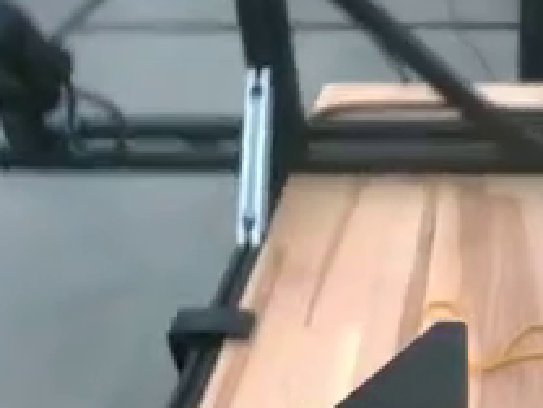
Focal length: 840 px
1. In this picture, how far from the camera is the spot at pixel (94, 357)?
roughly 1934 mm
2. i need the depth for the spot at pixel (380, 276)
roughly 672 mm
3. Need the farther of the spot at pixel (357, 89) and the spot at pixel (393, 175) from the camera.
the spot at pixel (357, 89)
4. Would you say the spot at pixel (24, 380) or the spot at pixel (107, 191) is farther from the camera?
the spot at pixel (107, 191)
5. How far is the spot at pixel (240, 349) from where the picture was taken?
roughly 631 mm
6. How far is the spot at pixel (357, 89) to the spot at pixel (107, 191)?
roughly 1657 mm
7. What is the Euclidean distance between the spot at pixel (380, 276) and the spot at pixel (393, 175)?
roughly 145 mm
